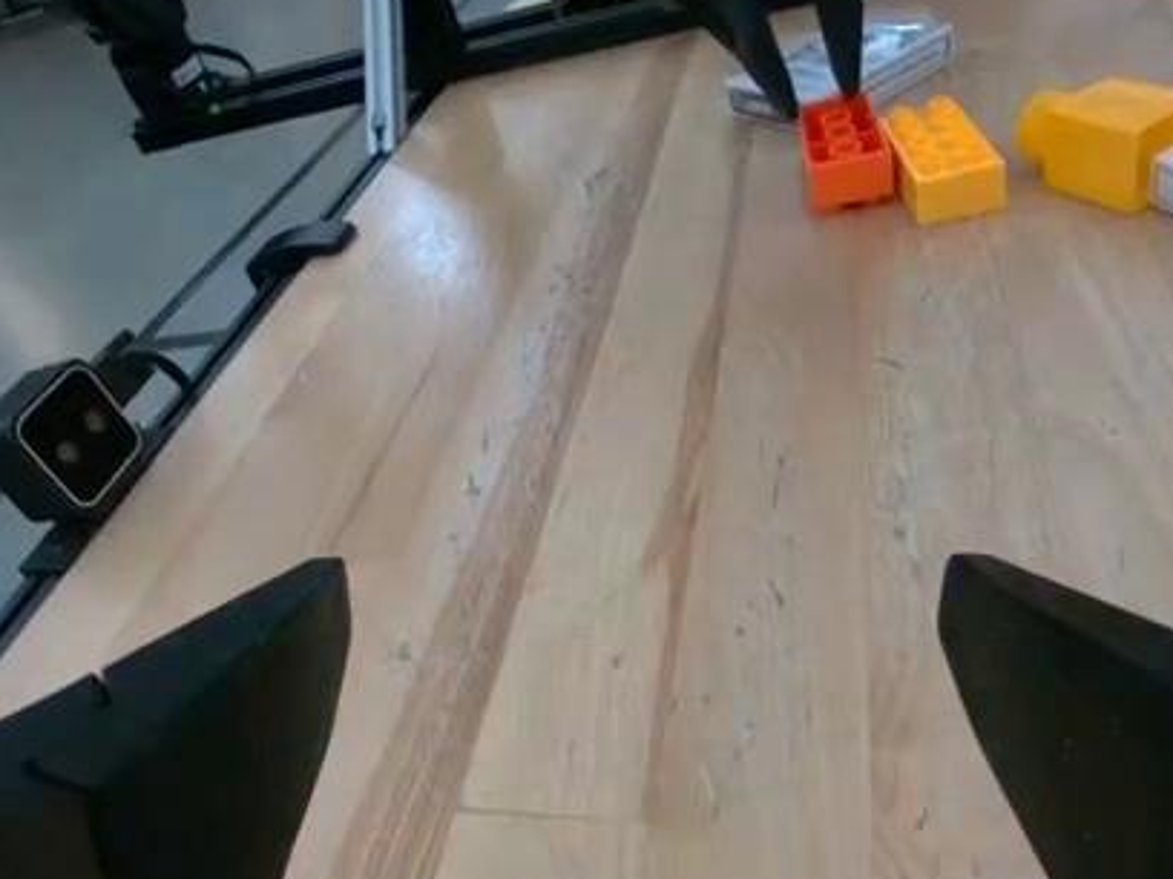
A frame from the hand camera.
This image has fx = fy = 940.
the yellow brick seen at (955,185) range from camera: 0.345 m
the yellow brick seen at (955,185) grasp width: 0.033 m
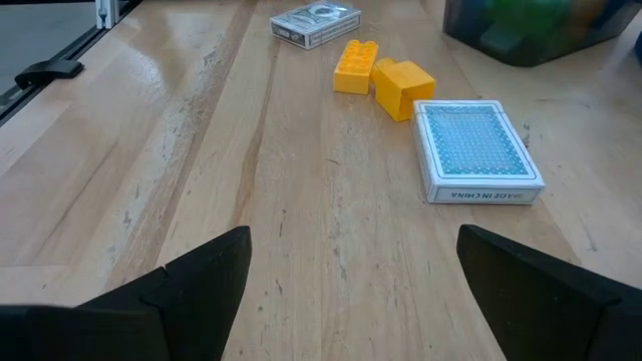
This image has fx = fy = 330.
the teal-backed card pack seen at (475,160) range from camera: 0.207 m
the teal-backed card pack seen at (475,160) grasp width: 0.069 m
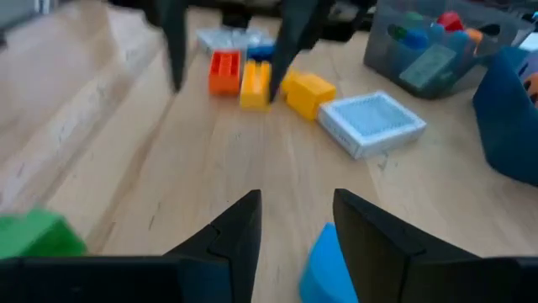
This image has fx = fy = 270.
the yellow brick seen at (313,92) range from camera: 0.266 m
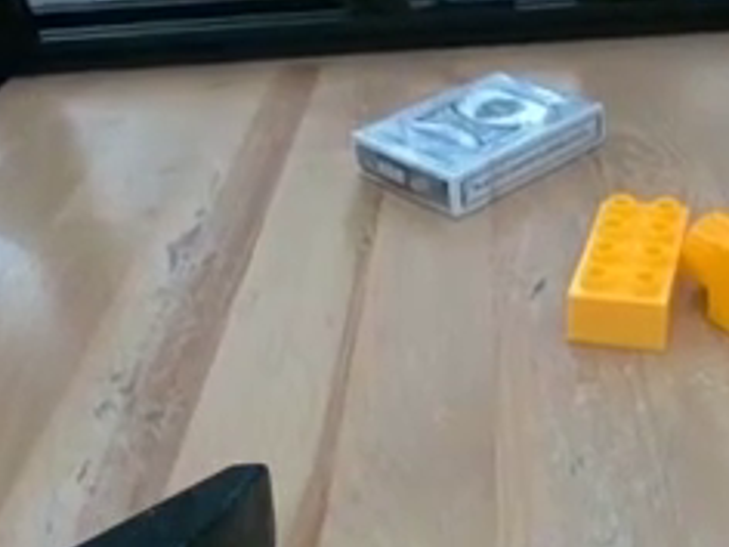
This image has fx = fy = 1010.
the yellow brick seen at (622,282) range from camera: 0.322 m
